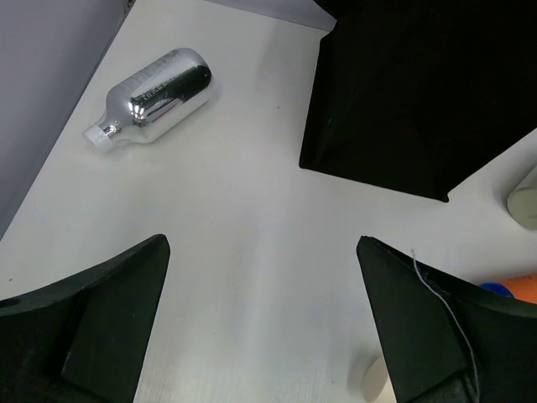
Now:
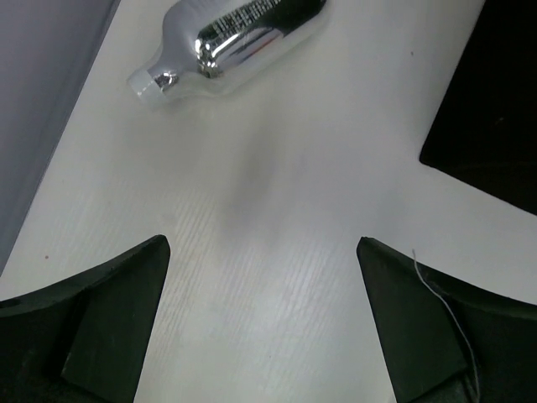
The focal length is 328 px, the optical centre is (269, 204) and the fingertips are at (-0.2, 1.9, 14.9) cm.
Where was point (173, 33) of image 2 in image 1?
[113, 100]
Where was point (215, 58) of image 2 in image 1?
[142, 114]
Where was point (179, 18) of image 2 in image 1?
[117, 91]
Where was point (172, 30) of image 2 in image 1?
[112, 99]
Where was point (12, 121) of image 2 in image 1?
out of view
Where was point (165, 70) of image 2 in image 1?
[111, 124]
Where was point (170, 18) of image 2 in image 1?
[112, 93]
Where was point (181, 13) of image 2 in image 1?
[118, 88]
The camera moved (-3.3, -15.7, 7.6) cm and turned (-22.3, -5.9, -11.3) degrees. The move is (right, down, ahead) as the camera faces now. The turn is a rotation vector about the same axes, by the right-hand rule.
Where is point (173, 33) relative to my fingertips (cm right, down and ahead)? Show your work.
Same point in image 1: (113, 100)
Lens distortion: small
Without the rotation = (113, 100) rotated by (22.3, 5.9, 11.3) degrees = (161, -95)
Shift in y = -95 − 33 = -128 px
Pixels from centre = -95 − 204 = -299 px
Depth = (focal length × move down − pixels from centre × move ahead) ÷ shift = (328 × (-15.7) − (-299) × 7.6) ÷ (-128) = (-5149.6 − (-2272.4)) ÷ (-128) = -2877.2 ÷ (-128) = 22.5 cm
Right of the camera ≈ -6.7 cm
Down from the camera ≈ -11.9 cm
From the fingertips = (right, down, depth) − fingertips = (-6.7, -11.9, 22.5) − (-0.2, 1.9, 14.9) = (-6.5, -13.8, 7.6) cm
Between the fingers? no
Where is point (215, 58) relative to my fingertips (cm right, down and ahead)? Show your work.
Same point in image 1: (142, 114)
Lens distortion: small
Without the rotation = (142, 114) rotated by (22.3, 5.9, 11.3) degrees = (193, -69)
Shift in y = -69 − 58 = -127 px
Pixels from centre = -69 − 204 = -273 px
Depth = (focal length × move down − pixels from centre × move ahead) ÷ shift = (328 × (-15.7) − (-273) × 7.6) ÷ (-127) = (-5149.6 − (-2074.8)) ÷ (-127) = -3074.8 ÷ (-127) = 24.2 cm
Right of the camera = (x − centre x) × depth ÷ focal length = (215 − 269) × 24.2 ÷ 328 = -4.0 cm
Down from the camera = (y − centre y) × depth ÷ focal length = (58 − 204) × 24.2 ÷ 328 = -10.8 cm
From the fingertips = (right, down, depth) − fingertips = (-4.0, -10.8, 24.2) − (-0.2, 1.9, 14.9) = (-3.8, -12.7, 9.3) cm
Between the fingers? no
